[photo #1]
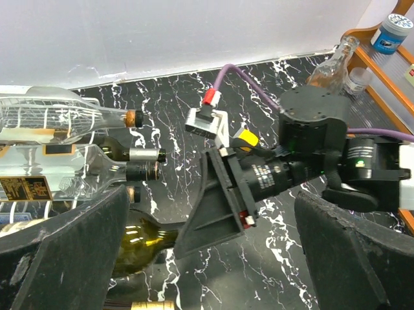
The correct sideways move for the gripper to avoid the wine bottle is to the right.
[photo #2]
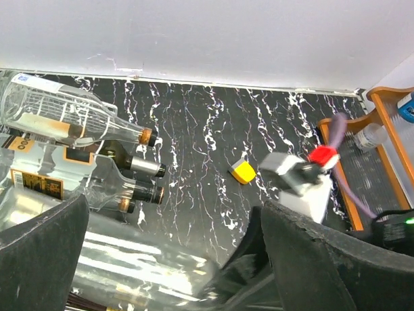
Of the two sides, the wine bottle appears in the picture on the left.
